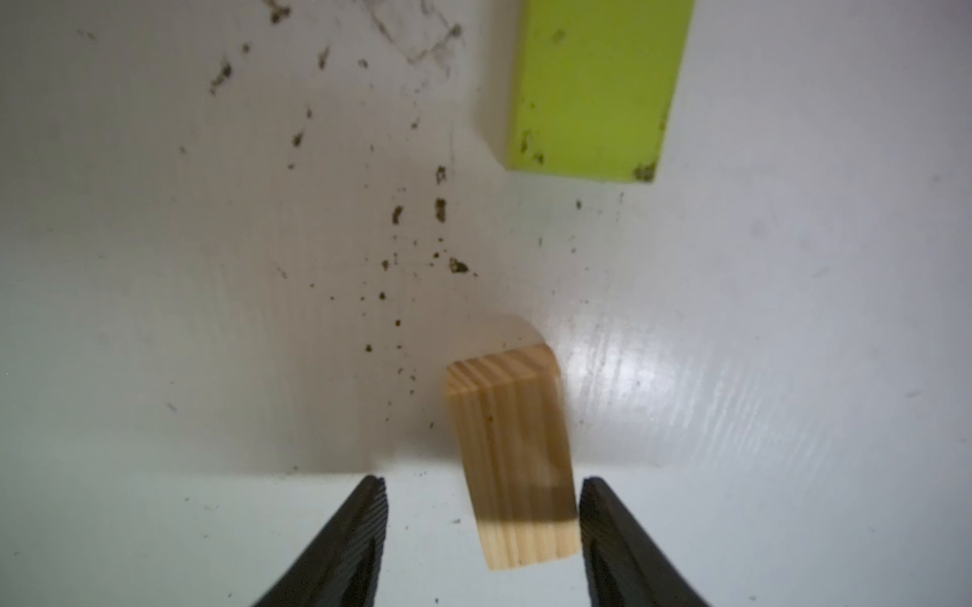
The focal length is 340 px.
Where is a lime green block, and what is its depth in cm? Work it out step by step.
Location: (599, 49)
Edges: (517, 75), (673, 93)
Size in the image = sqrt((673 - 517)**2 + (93 - 75)**2) = 157 px
True size ~ 2.9 cm
Distance = focal length * true size / size in the image = 340 * 2.9 / 157 = 6.3 cm
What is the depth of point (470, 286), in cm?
8.6
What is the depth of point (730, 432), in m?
0.10
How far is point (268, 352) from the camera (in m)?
0.09
